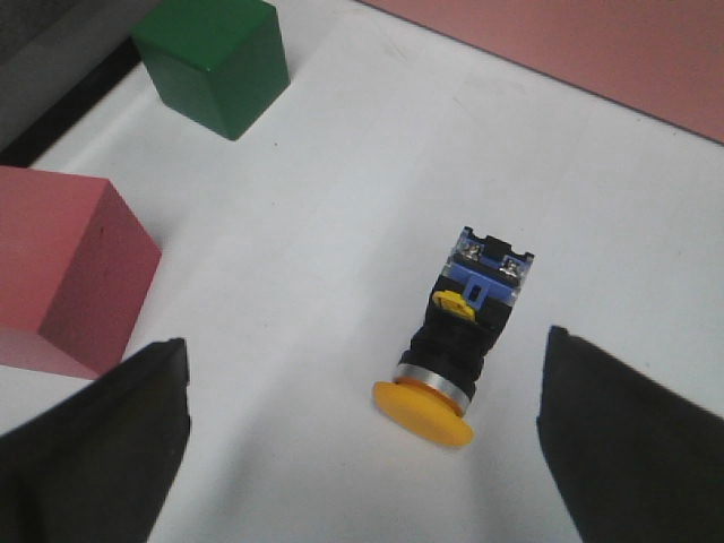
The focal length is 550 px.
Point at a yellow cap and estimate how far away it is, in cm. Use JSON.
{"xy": [411, 404], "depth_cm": 18.7}
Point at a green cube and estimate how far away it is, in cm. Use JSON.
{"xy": [212, 53], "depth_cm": 24.8}
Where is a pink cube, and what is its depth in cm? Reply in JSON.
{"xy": [79, 259], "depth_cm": 19.3}
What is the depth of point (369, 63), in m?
0.310
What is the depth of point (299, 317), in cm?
24.1
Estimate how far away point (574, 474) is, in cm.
9.7
